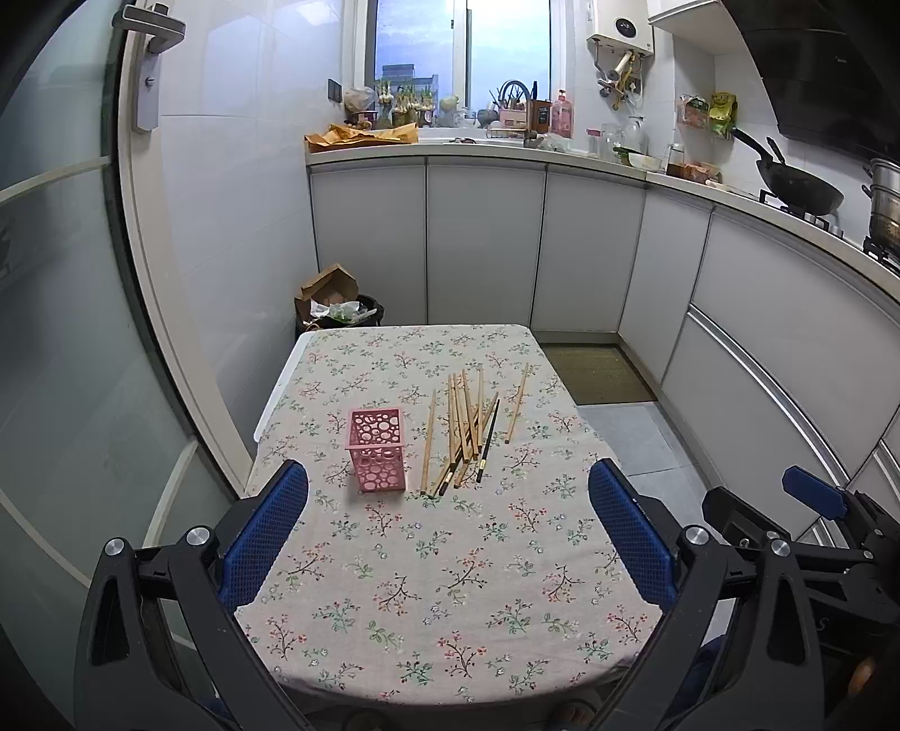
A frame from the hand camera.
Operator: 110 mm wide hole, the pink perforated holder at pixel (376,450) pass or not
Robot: yes
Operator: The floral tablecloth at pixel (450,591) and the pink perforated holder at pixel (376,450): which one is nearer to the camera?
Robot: the floral tablecloth
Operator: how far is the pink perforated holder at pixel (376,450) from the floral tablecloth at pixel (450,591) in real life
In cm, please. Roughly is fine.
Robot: 20 cm
